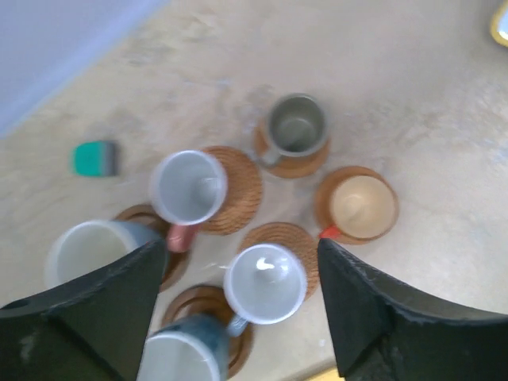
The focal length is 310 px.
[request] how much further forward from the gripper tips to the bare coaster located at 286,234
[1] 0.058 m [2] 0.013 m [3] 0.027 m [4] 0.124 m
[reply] [4]
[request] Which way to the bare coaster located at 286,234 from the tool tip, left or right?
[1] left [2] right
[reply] [2]
